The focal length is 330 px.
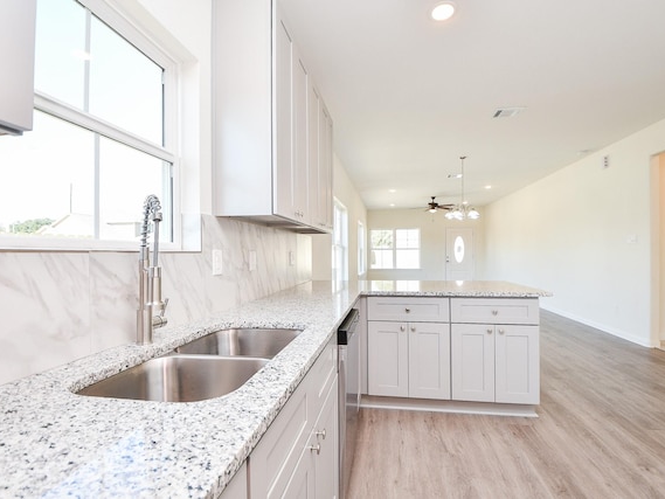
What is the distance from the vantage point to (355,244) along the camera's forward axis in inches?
294

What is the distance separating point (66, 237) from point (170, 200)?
54 centimetres

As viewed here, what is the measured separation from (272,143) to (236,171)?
22cm

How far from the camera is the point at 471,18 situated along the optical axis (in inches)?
78.5

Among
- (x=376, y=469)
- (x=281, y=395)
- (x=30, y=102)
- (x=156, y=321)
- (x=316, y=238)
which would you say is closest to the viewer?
(x=30, y=102)

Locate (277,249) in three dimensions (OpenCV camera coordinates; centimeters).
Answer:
(-40, 0, 247)

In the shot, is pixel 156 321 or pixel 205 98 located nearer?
pixel 156 321

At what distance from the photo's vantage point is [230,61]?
162 centimetres

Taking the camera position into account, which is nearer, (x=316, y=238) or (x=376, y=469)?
(x=376, y=469)

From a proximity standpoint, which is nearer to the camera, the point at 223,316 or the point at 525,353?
the point at 223,316

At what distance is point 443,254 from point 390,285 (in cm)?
796

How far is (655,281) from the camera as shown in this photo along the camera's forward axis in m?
3.81

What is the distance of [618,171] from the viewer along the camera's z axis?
4326mm

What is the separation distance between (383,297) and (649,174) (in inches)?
150

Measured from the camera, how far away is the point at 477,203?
31.8 ft

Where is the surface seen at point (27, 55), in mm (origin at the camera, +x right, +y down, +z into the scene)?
(-466, -297, 521)

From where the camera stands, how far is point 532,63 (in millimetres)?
2481

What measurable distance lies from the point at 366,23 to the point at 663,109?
11.2 feet

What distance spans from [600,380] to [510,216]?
19.6 feet

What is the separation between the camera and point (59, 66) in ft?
3.26

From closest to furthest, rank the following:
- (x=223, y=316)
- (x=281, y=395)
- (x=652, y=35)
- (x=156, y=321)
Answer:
(x=281, y=395)
(x=156, y=321)
(x=223, y=316)
(x=652, y=35)

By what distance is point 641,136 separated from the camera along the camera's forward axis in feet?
12.8

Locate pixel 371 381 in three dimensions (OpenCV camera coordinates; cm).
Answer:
(29, 100, 250)
